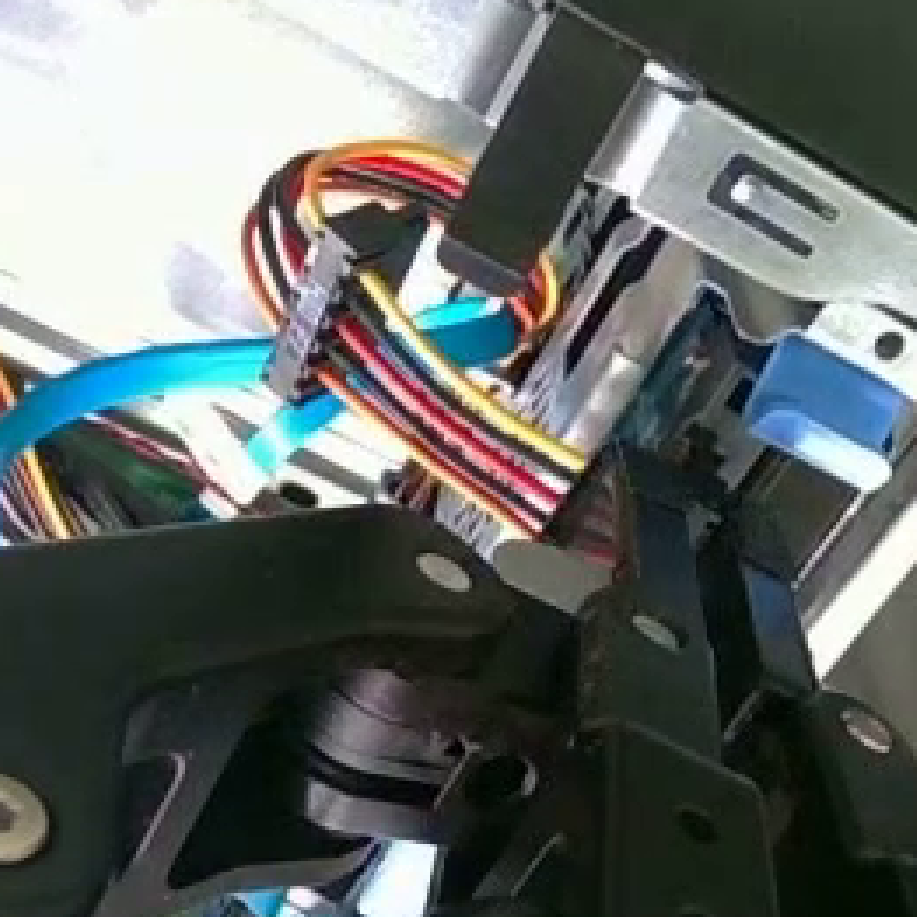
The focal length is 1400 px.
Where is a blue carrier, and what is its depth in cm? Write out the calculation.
Position in the image: (813, 418)
Edges: (753, 374), (893, 446)
Size in the image = sqrt((893 - 753)**2 + (446 - 374)**2) = 157 px
True size ~ 1.8 cm
Distance from the camera = focal length * true size / size in the image = 1400 * 1.8 / 157 = 16.1 cm
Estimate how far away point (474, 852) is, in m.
0.113
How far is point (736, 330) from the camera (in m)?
0.151
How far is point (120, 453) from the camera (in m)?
0.267
